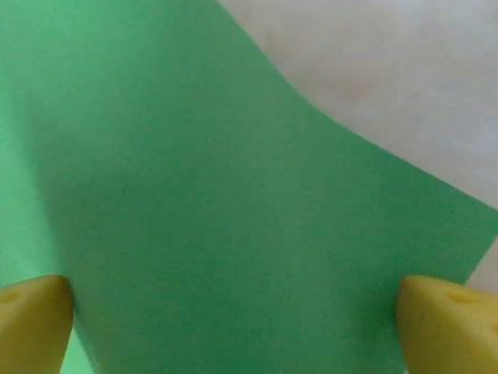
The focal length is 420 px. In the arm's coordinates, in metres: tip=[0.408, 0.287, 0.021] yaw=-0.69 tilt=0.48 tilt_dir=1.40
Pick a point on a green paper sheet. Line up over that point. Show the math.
Green paper sheet: pixel (92, 128)
Where the gripper would land: (241, 287)
Offset right in the picture ≈ -0.038 m
Offset up in the picture ≈ 0.038 m
Picture right, in the arm's axes = (cos(yaw), sin(yaw)) = (cos(-0.69), sin(-0.69)) = (0.771, -0.637)
Picture up, in the arm's axes = (-sin(yaw), cos(yaw)) = (0.637, 0.771)
Move = offset right × picture right + offset up × picture up = -0.038 × (0.771, -0.637) + 0.038 × (0.637, 0.771) = (-0.005, 0.054) m
Target = tip + move = (0.408, 0.287) + (-0.005, 0.054) = (0.403, 0.341) m
Distance to move = √((-0.005)² + 0.054²) = 0.054 m
Lined up already (within 0.02 m)? 0.054 ≥ 0.02, so no
